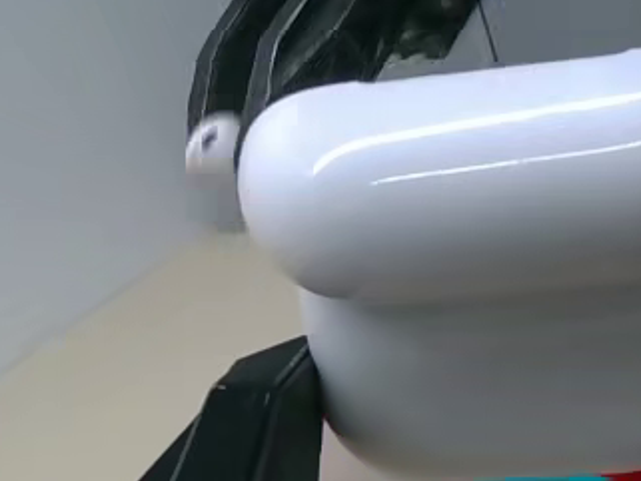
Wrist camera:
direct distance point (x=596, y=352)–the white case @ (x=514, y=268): 1.7 centimetres
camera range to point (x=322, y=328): 8.8 centimetres
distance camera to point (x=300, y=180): 7.5 centimetres
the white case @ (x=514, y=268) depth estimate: 7.2 centimetres
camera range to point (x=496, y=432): 8.8 centimetres
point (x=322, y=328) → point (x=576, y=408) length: 3.0 centimetres
